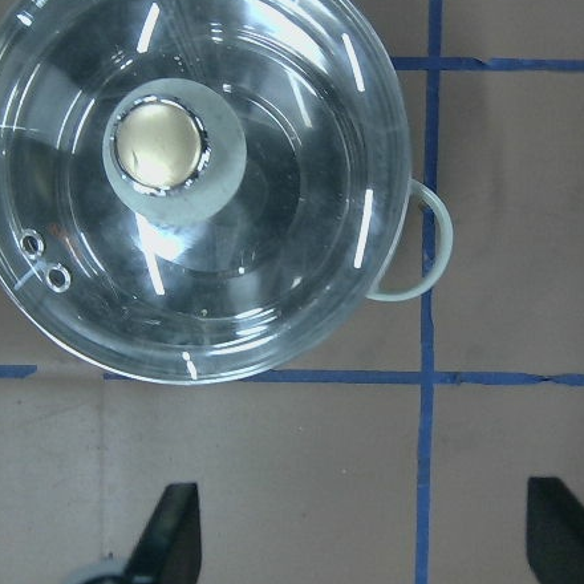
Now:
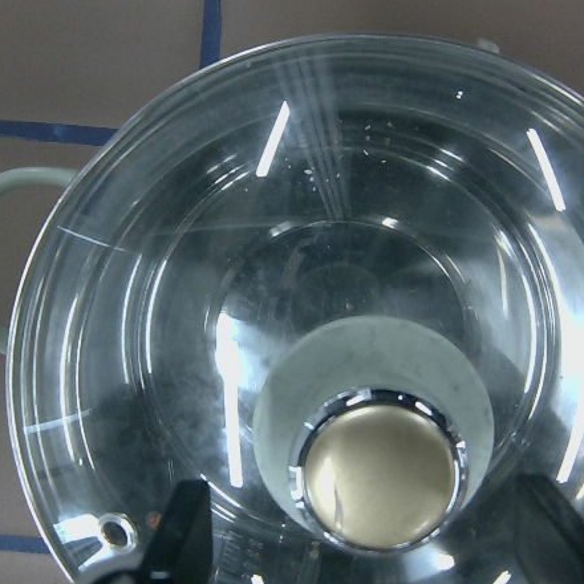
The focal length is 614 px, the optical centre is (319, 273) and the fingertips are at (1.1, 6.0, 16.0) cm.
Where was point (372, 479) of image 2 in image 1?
[152, 142]
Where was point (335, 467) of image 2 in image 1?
[133, 136]
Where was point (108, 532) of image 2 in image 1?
[26, 246]
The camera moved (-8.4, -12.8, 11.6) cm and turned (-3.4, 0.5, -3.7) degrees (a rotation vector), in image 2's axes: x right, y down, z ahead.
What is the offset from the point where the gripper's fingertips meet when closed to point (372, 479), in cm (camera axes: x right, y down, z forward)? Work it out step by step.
In image 1: (152, 142)
Lens distortion: small
Without the rotation = (152, 142) rotated by (3.4, -0.5, 3.7) degrees = (154, 92)
Parallax in y = 92 − 479 = -387 px
Pixels from centre = 92 − 273 = -181 px
Depth = (focal length × move down − pixels from centre × move ahead) / parallax = (614 × (-12.8) − (-181) × 11.6) / (-387) = (-7859.2 − (-2099.6)) / (-387) = -5759.6 / (-387) = 14.9 cm
Right of the camera = (x − centre x) × depth / focal length = (372 − 319) × 14.9 / 614 = 1.3 cm
Down from the camera = (y − centre y) × depth / focal length = (479 − 273) × 14.9 / 614 = 5.0 cm
Offset = (right, down, depth) − fingertips = (1.3, 5.0, 14.9) − (1.1, 6.0, 16.0) = (0.2, -1.0, -1.1) cm
Between the fingers? maybe
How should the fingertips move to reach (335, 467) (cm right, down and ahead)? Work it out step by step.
In image 1: (133, 136)
Lens distortion: small
Without the rotation = (133, 136) rotated by (3.4, -0.5, 3.7) degrees = (135, 85)
Parallax in y = 85 − 467 = -382 px
Pixels from centre = 85 − 273 = -188 px
Depth = (focal length × move down − pixels from centre × move ahead) / parallax = (614 × (-12.8) − (-188) × 11.6) / (-382) = (-7859.2 − (-2180.8)) / (-382) = -5678.4 / (-382) = 14.9 cm
Right of the camera = (x − centre x) × depth / focal length = (335 − 319) × 14.9 / 614 = 0.4 cm
Down from the camera = (y − centre y) × depth / focal length = (467 − 273) × 14.9 / 614 = 4.7 cm
Offset = (right, down, depth) − fingertips = (0.4, 4.7, 14.9) − (1.1, 6.0, 16.0) = (-0.7, -1.3, -1.1) cm
Between the fingers? maybe
